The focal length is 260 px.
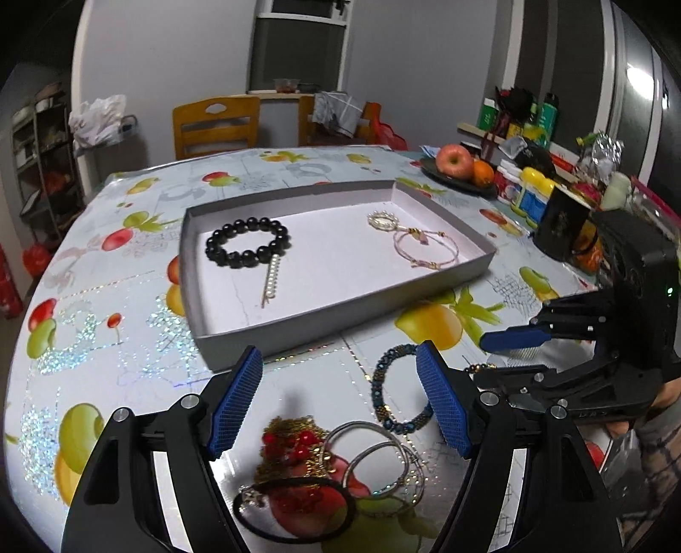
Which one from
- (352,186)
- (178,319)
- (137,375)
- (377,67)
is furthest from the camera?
(377,67)

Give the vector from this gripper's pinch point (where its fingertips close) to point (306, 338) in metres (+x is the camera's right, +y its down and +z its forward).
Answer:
(-0.023, 0.004, 0.043)

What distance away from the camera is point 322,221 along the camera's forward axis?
0.312 m

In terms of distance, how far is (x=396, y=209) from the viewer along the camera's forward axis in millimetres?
367

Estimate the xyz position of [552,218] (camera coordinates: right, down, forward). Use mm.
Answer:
(350, -104, 321)

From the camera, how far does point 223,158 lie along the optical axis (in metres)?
0.516

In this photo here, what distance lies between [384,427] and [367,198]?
304mm

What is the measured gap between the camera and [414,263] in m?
0.269

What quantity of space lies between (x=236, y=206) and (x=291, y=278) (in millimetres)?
123

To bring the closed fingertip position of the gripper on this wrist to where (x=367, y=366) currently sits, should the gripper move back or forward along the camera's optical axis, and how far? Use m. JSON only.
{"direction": "forward", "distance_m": 0.042}

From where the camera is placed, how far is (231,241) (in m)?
0.263

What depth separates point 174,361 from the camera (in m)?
0.151

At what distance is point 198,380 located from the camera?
0.476 feet

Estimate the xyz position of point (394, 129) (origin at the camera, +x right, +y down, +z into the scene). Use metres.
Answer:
(0.332, -0.941, 1.408)

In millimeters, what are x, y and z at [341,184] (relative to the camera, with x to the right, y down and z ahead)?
(0, -128, 330)

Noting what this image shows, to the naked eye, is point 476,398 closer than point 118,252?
Yes

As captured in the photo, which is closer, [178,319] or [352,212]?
[178,319]

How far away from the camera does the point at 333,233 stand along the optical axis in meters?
0.295

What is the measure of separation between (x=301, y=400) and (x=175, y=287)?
0.505ft

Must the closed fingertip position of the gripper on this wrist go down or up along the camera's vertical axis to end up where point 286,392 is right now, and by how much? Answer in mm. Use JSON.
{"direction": "down", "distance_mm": 35}

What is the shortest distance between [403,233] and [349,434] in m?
0.243

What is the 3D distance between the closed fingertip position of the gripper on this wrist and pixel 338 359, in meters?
0.048

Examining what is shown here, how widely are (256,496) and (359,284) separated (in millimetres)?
186

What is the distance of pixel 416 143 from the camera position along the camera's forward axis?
127.8cm

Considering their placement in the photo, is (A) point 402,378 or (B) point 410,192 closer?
(A) point 402,378

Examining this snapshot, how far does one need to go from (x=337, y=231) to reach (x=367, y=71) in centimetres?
141.5

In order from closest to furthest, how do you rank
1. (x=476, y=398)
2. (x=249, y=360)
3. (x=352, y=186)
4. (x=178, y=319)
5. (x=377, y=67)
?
(x=476, y=398), (x=249, y=360), (x=178, y=319), (x=352, y=186), (x=377, y=67)
